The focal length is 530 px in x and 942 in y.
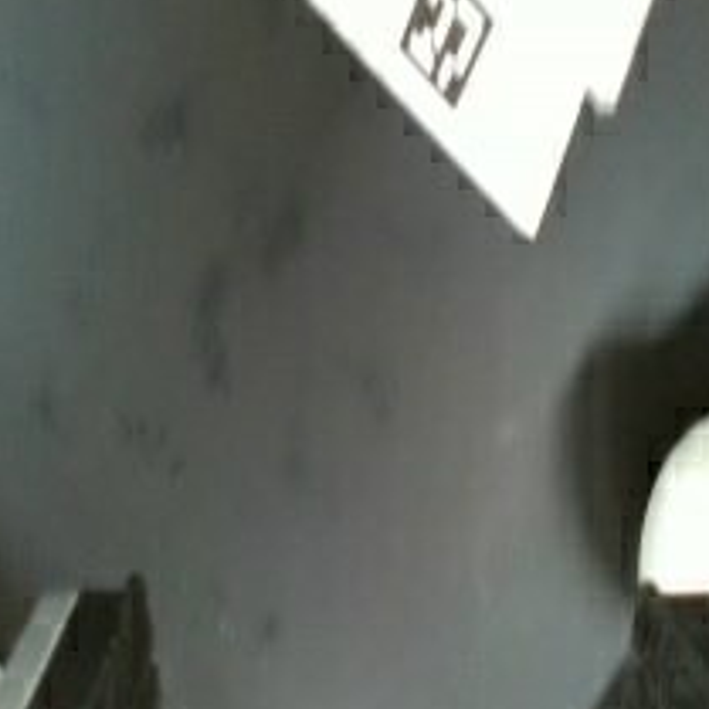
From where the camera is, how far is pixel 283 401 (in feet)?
0.582

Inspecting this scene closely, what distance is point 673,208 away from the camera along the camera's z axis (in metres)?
0.179

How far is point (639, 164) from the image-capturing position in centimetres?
17.6

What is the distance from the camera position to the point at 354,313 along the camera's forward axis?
17.5 centimetres

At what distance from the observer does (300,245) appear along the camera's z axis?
0.172m

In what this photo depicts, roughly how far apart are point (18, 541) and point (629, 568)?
21.0 centimetres

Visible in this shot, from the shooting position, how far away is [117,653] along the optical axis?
73 millimetres

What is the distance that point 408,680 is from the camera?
7.60 inches

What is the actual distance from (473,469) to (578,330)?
44mm

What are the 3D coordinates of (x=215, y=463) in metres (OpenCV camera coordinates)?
(-0.046, 0.020, 0.178)

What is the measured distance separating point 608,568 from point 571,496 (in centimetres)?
2.2

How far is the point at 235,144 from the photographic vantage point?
166 mm

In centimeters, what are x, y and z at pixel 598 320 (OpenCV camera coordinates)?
(8.2, -0.6, 18.2)

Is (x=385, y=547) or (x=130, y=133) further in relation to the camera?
(x=385, y=547)

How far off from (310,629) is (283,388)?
0.163ft

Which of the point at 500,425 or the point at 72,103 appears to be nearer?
the point at 72,103

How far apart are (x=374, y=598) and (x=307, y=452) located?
38 millimetres

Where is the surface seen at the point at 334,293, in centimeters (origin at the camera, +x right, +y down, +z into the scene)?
(-0.7, -1.1, 17.4)

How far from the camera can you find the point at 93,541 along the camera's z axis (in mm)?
179

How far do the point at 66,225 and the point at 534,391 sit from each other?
0.154 meters
